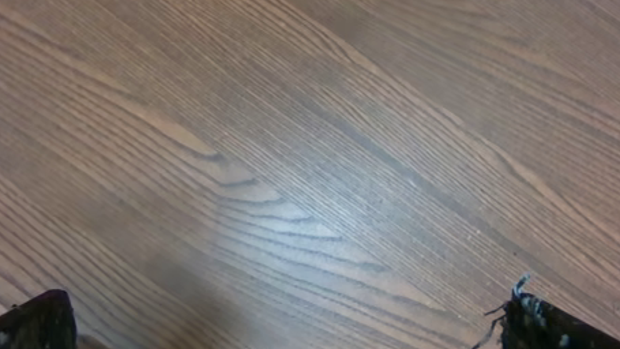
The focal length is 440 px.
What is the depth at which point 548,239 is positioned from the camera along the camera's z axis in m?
0.444

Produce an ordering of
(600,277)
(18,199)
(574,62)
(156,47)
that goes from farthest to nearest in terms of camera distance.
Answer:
(574,62) > (600,277) > (156,47) > (18,199)

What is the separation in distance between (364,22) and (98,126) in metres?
0.269

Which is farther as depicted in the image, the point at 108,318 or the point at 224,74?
the point at 224,74

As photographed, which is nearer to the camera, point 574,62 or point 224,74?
point 224,74

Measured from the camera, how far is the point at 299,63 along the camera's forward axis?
420 mm

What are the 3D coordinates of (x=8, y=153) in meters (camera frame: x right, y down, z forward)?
(-0.254, -0.018, 0.360)

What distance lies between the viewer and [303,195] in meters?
0.403

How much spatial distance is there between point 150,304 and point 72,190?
0.117 meters

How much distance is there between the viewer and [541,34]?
477mm

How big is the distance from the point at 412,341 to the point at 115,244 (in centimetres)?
27.3

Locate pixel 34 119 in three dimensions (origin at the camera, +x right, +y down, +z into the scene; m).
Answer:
(-0.236, -0.047, 0.367)

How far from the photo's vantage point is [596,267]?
45.0 centimetres

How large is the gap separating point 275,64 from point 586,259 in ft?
1.181

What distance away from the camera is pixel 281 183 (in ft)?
1.315

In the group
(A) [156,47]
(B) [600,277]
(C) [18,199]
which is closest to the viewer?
(C) [18,199]

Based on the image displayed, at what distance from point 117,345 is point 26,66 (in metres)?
0.251

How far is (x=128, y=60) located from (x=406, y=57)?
26.6 cm

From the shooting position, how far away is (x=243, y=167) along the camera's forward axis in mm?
396

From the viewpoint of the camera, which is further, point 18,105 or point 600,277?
point 600,277

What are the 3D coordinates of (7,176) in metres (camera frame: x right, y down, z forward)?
(-0.253, 0.002, 0.358)

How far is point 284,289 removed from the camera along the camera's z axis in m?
0.390

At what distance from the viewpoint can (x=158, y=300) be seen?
0.369m
